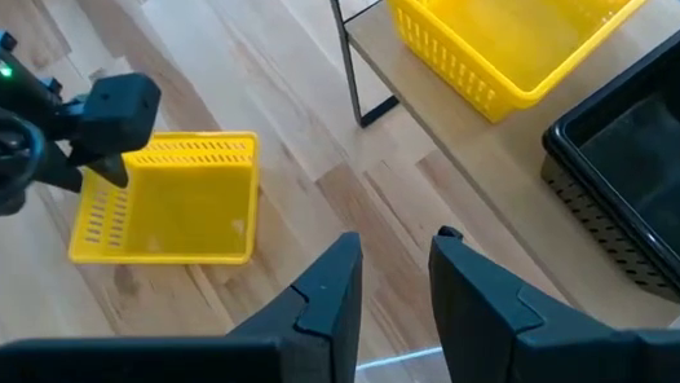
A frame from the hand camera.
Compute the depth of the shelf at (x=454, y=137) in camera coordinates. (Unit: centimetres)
26.3 cm
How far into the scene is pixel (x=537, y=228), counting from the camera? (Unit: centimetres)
24.5 cm
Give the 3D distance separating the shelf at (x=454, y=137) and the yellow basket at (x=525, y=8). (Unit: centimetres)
10.3 cm
